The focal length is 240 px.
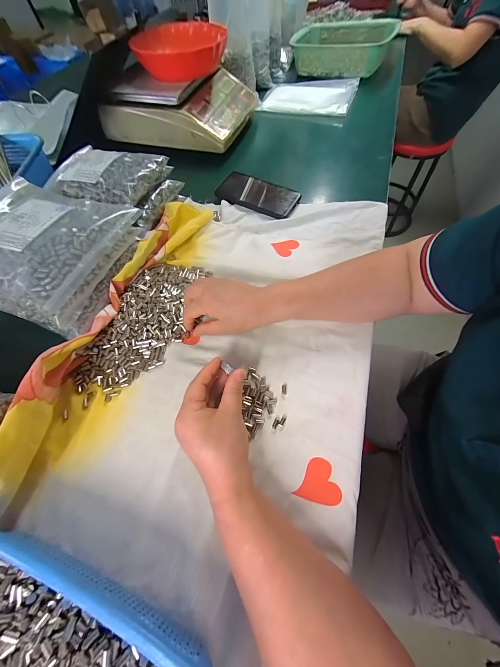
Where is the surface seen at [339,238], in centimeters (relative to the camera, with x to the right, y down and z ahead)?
(15.6, -16.6, 41.7)

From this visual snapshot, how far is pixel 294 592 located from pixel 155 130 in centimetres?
80.0

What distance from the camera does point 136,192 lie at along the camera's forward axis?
0.38 metres

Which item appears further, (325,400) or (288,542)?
(325,400)

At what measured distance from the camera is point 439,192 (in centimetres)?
128.8

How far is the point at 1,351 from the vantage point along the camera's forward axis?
0.39 meters

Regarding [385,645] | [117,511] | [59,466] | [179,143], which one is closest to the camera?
[385,645]

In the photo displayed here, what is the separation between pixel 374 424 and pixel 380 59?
98.4cm

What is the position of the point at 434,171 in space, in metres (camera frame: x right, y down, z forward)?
(0.914, -0.801, 1.180)

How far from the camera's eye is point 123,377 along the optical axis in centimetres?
31.9

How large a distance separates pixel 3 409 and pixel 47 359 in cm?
5.6

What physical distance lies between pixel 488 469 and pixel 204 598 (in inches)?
10.24

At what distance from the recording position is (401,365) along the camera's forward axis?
444 millimetres

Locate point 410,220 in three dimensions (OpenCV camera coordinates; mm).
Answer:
(948, -667, 1408)

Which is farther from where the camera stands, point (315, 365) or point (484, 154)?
point (484, 154)

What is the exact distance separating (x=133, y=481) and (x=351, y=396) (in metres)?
0.27

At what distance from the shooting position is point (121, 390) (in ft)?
1.02

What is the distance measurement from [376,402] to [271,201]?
0.44 meters

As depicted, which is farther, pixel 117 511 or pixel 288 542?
pixel 117 511

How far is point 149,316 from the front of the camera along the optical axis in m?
0.35

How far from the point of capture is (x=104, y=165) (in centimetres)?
37.8

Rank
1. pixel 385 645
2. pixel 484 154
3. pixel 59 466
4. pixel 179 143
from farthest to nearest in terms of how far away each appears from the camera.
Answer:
1. pixel 484 154
2. pixel 179 143
3. pixel 59 466
4. pixel 385 645

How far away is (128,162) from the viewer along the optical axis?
1.311 feet
